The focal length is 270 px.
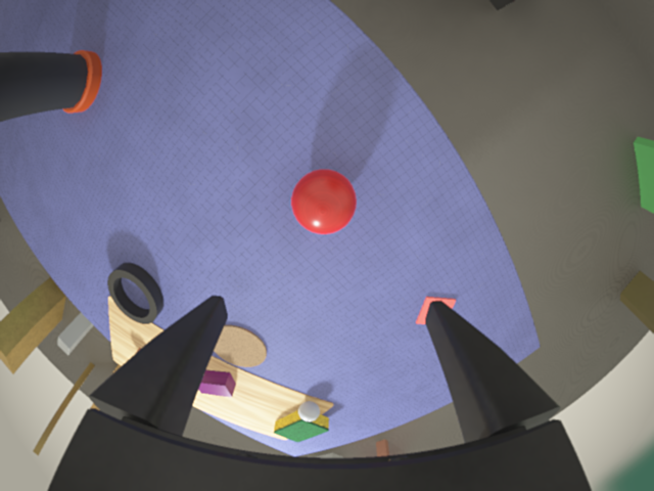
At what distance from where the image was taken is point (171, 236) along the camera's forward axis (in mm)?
306

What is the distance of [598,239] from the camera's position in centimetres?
113.1

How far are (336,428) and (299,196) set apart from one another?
1.734ft

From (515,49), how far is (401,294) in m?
1.291

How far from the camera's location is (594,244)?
45.24 inches

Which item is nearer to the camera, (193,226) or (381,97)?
(381,97)

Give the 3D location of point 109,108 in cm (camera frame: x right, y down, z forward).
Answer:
(-28.0, -17.6, 23.0)

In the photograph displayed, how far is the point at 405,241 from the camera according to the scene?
0.986 feet

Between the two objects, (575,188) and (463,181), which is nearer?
(463,181)

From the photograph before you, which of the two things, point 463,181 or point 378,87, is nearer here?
point 378,87

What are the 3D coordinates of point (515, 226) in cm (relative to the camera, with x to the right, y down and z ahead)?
(97.1, -9.7, 113.0)

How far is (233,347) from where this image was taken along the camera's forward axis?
1.252 feet

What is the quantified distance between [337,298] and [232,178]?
0.194 meters

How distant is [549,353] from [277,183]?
2566mm

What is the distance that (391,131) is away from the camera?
9.76 inches

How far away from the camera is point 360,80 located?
0.743ft

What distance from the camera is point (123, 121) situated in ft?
0.783
